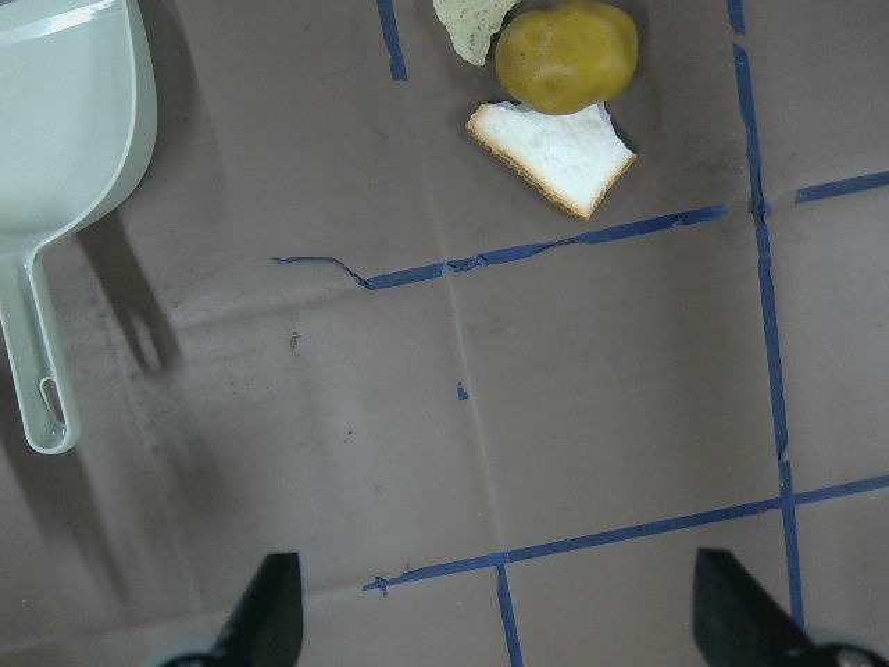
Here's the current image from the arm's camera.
Operator: How far apart are the jaw tips and the bread at (572, 156)? Use a full sentence.
Robot: Measured at the fingertips, my distance to the bread at (572, 156) is 350 mm.
Operator: Looking at this frame, should the TCP go left to align with the dustpan handle at (45, 389)? Return a boolean.
Robot: true
Operator: How far in the gripper's pointing direction does the dustpan handle at (45, 389) lie beyond the fingertips? Use a full sentence.
Robot: The gripper's remaining advance to be level with the dustpan handle at (45, 389) is 258 mm.
